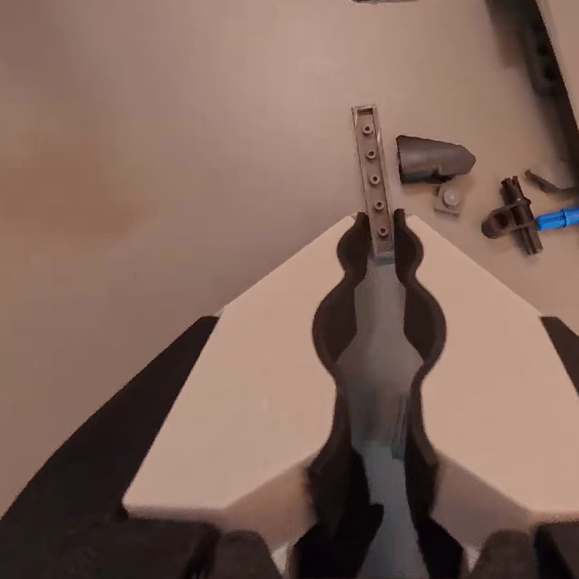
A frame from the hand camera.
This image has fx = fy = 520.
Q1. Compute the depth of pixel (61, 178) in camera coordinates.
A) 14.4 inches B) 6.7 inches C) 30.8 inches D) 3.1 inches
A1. B

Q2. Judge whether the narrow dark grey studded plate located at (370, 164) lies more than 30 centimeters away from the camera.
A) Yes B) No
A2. B

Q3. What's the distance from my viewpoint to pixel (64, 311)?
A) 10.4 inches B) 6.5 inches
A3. B

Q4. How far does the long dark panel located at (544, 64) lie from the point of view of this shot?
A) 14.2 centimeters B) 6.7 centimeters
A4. A

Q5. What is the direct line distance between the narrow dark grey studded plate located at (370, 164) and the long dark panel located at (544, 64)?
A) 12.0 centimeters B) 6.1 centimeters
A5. B

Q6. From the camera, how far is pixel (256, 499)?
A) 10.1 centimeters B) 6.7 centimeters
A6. B

